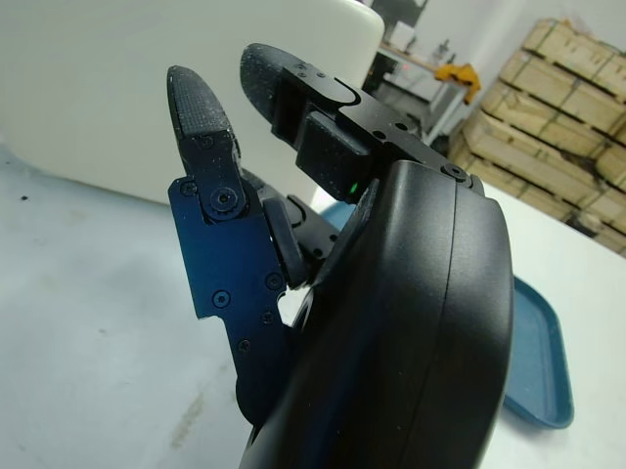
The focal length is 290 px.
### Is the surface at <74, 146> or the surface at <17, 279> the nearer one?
surface at <17, 279>

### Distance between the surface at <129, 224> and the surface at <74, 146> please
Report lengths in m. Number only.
0.067

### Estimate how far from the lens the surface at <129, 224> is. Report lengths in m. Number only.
0.214

